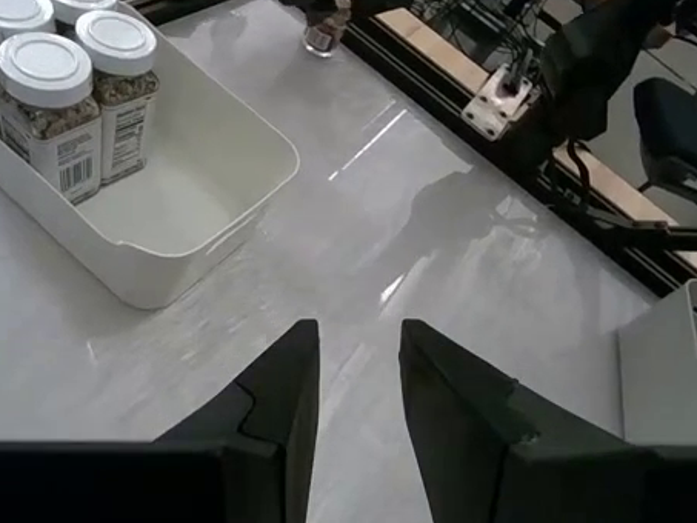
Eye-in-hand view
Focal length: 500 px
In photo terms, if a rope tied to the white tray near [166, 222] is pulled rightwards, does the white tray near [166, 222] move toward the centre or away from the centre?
toward the centre
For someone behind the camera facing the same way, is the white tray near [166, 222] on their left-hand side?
yes
